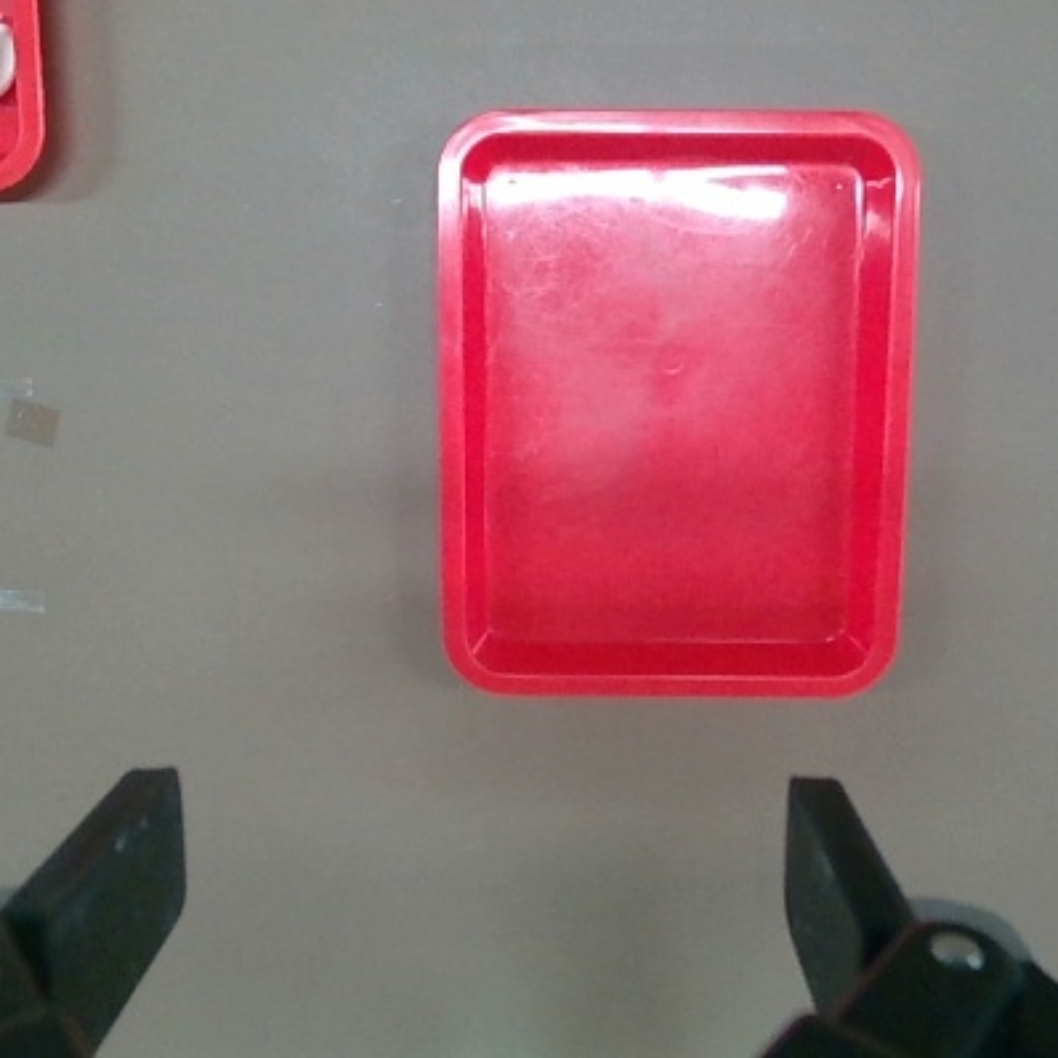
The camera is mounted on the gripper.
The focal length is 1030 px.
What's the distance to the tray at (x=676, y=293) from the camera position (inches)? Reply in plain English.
The range from the camera to the tray at (x=676, y=293) is 23.6 inches.
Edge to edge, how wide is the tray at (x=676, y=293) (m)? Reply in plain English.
The true width of the tray at (x=676, y=293) is 0.263 metres.
